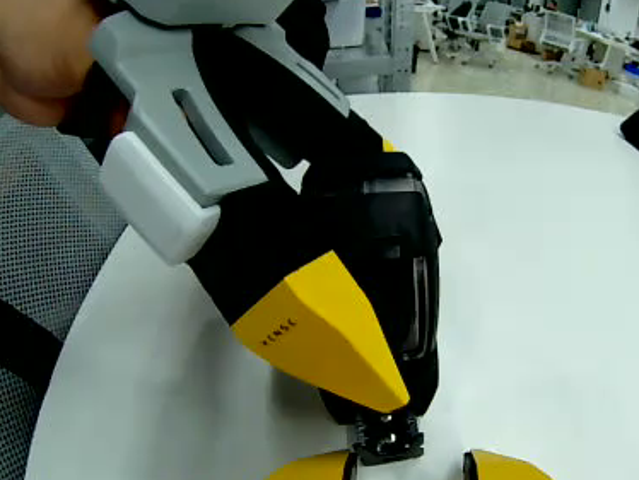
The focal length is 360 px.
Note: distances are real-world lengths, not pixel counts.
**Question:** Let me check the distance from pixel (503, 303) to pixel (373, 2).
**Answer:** 1.378 m

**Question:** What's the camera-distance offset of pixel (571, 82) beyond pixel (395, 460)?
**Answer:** 2.782 m

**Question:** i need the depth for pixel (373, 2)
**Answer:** 1.167 m

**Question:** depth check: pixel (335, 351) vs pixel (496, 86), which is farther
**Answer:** Pixel (496, 86)

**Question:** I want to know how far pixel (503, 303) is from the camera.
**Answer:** 0.165 m

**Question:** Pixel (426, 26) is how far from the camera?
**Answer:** 3.262 m

